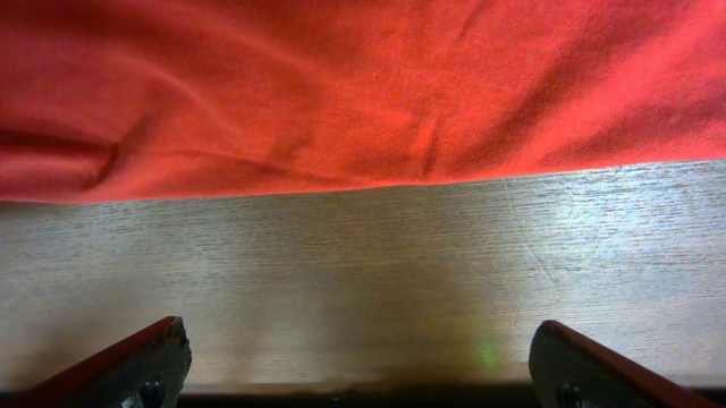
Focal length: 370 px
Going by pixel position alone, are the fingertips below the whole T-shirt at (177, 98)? Yes.
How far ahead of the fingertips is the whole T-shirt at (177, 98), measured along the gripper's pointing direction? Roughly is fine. I'd say 4 in.
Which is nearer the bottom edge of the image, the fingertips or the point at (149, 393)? The point at (149, 393) is nearer the bottom of the image than the fingertips.
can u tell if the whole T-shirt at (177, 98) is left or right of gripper Left.
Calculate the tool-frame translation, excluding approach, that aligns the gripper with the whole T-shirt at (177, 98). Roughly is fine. It's 3 in left and 2 in up in the gripper's frame.
